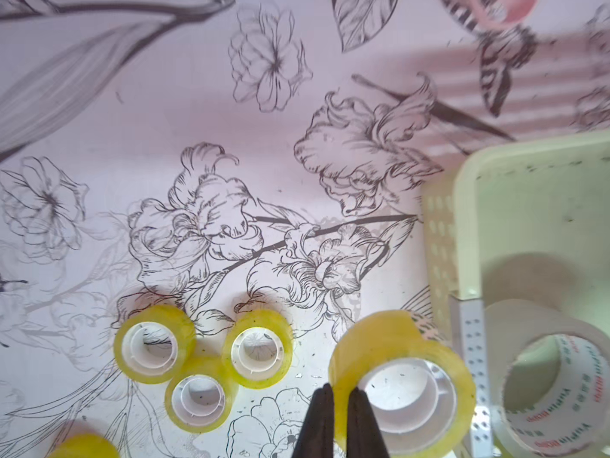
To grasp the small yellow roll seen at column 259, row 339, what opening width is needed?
Approx. 4.6 cm.
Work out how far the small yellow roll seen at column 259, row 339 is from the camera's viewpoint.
Approx. 21.4 cm.
